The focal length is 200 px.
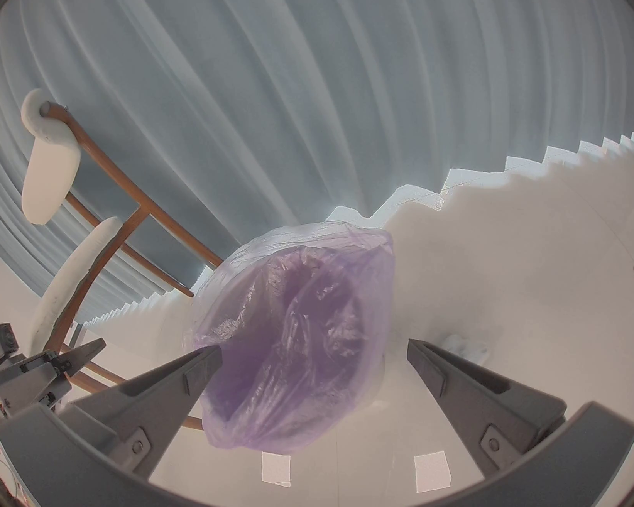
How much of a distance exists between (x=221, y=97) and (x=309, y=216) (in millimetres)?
385

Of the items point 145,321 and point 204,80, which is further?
point 145,321

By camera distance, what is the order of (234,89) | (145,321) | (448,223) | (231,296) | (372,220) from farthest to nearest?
(145,321) > (372,220) > (448,223) > (234,89) > (231,296)

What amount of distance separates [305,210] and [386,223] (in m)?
0.235

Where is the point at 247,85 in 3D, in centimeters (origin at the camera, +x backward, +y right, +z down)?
(-34.1, -15.1, -36.6)

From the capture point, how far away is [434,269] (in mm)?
401

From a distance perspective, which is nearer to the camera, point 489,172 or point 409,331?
point 409,331

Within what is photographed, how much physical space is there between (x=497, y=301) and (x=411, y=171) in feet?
1.329

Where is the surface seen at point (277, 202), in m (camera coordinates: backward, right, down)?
(-0.534, -0.109, -0.139)

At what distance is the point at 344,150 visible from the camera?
0.417 m

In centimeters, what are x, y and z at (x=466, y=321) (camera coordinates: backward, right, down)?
(-30.3, 27.2, 12.5)

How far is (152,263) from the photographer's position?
25.37 inches

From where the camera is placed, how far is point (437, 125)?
0.383 m

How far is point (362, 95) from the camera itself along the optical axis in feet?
1.200

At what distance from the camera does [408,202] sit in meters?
0.552

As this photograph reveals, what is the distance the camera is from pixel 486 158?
1.393 ft

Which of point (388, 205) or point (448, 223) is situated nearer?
point (448, 223)

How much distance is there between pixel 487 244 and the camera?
36.7 centimetres

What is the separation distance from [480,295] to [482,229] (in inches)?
7.04

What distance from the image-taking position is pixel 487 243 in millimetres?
369

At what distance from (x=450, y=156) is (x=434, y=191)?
0.362 feet

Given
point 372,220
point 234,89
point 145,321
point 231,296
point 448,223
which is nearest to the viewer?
point 231,296

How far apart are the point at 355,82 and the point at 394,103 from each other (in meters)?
0.110
